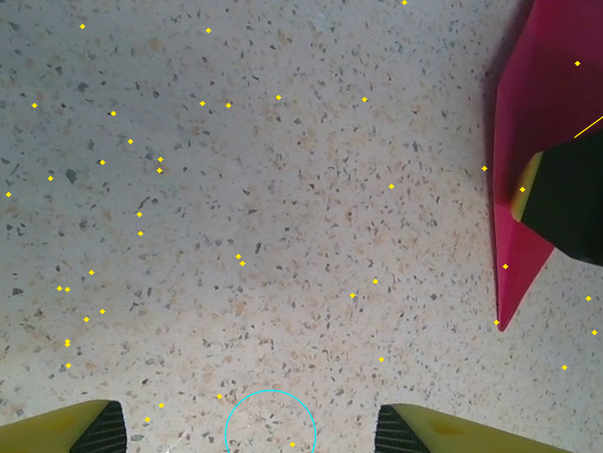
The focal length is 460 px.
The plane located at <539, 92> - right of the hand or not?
yep
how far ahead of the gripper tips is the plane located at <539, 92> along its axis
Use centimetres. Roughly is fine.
20 centimeters
